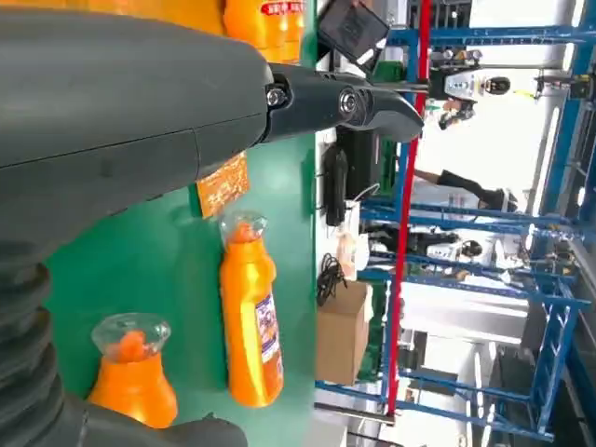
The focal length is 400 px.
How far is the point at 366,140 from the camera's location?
100.5cm

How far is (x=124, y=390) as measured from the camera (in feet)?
1.08

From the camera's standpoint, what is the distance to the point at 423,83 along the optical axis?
2.10 m

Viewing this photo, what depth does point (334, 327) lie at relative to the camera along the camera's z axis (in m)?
1.04

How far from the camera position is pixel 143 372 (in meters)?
0.34

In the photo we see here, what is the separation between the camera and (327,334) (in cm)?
104.7

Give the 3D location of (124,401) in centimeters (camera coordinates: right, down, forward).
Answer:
(-14.0, 14.5, 32.9)

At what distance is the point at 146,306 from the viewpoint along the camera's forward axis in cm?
41.0

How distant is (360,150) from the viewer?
1010 mm

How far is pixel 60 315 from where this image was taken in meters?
0.32
